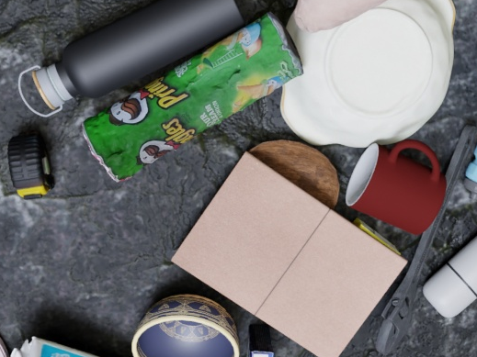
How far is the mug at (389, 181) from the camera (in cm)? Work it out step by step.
Edges: (355, 165), (443, 201)
Physical size across the line of sight ~ 10.0 cm
Size in the image = sqrt((443 - 355)**2 + (201 - 165)**2) = 95 px
Focal length ~ 840 px
Depth = focal length * physical size / size in the image = 840 * 10.0 / 95 = 88.4 cm
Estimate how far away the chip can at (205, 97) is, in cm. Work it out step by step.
Edges: (94, 156), (290, 41)
Physical size across the line of sight ~ 22.7 cm
Size in the image = sqrt((290 - 94)**2 + (156 - 41)**2) = 227 px
Depth = focal length * physical size / size in the image = 840 * 22.7 / 227 = 84.0 cm
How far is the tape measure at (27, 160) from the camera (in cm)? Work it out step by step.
Edges: (22, 132), (35, 197)
Physical size across the line of sight ~ 6.8 cm
Size in the image = sqrt((35 - 22)**2 + (197 - 132)**2) = 66 px
Depth = focal length * physical size / size in the image = 840 * 6.8 / 66 = 86.5 cm
